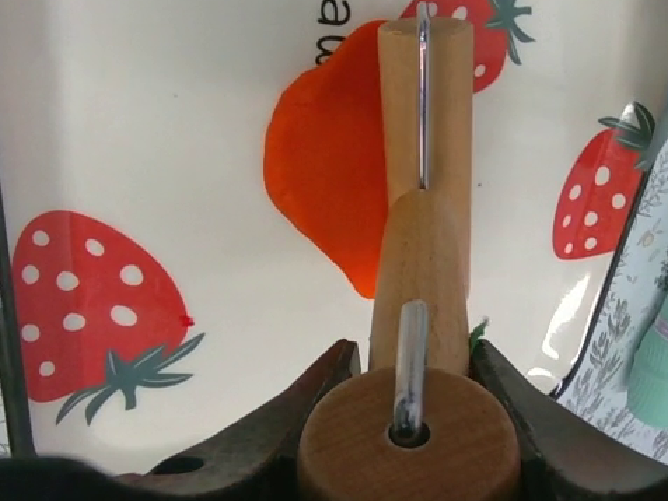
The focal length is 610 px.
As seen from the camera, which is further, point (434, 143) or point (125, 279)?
point (125, 279)

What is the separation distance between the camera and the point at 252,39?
20.0 cm

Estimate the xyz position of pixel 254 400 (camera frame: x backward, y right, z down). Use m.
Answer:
(-0.266, -0.034, 0.065)

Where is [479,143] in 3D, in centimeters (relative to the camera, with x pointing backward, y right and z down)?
(-24.9, 6.1, -4.5)

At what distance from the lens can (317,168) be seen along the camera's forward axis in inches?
8.98

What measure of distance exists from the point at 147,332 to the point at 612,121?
0.727ft

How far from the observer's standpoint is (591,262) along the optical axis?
310 mm

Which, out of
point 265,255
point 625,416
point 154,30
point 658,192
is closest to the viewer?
point 154,30

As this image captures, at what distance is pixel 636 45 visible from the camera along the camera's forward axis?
0.257 metres

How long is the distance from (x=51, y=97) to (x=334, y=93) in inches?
3.43

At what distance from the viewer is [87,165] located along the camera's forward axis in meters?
0.201

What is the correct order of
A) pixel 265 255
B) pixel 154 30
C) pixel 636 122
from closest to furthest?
pixel 154 30 → pixel 265 255 → pixel 636 122

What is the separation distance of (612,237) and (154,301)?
0.228 meters

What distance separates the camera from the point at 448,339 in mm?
129

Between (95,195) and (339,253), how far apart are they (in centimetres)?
9.1

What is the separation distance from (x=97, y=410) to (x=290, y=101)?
0.138 metres

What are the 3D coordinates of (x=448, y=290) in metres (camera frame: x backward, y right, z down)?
(-0.145, 0.028, 0.010)

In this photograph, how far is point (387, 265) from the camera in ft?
0.528

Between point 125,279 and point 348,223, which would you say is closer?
point 125,279

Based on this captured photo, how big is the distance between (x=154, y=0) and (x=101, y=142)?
4.6cm

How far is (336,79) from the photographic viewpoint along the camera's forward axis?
0.215 meters

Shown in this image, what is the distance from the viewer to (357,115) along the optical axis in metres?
0.224
